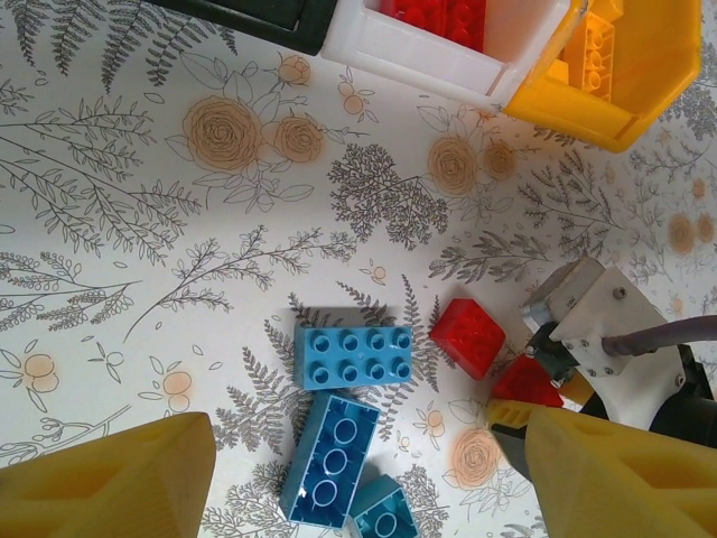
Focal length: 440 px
Input: Spin the picture half a turn in its own plane. Which side of the longer blue lego @ (327, 464) is the red lego @ (466, 333) on then, right or left?
Output: Left.
Input: Trimming the image from the bottom edge upward, which of the small blue lego @ (379, 512) or the red lego @ (466, 333) stays visible longer?
Output: The red lego.
Input: After swapping the positions of the red lego @ (466, 333) and the longer blue lego @ (327, 464) in an editor, which side of the red lego @ (466, 333) is the longer blue lego @ (327, 464) on, right or left?
Output: Right.
